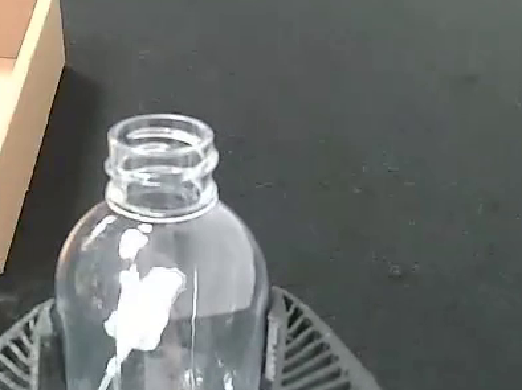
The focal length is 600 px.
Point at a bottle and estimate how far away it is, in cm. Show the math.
Location: (162, 288)
Edges: (61, 325), (264, 325)
Size in the image = 264 − 61 = 203 px
Real size ≈ 3.8 cm
Depth = focal length × real size ÷ size in the image = 600 × 3.8 ÷ 203 = 11.2 cm
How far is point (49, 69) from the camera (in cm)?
30.1
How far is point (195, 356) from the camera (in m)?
0.107
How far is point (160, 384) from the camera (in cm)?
10.9
